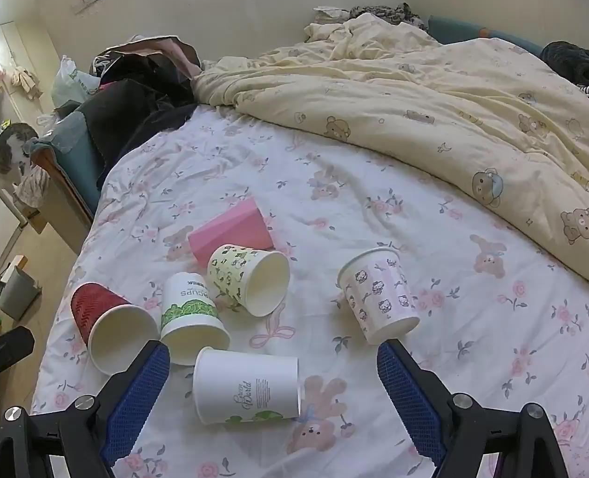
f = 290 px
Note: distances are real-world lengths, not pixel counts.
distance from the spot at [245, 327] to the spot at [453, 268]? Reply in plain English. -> ~24.6 cm
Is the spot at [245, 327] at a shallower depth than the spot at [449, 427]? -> No
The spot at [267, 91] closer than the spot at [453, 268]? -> No
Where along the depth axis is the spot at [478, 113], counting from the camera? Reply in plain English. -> Maybe 44.2 cm.
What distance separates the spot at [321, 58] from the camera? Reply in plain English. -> Estimated at 101.6 cm.
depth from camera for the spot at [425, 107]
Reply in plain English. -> It's 45.7 cm away.
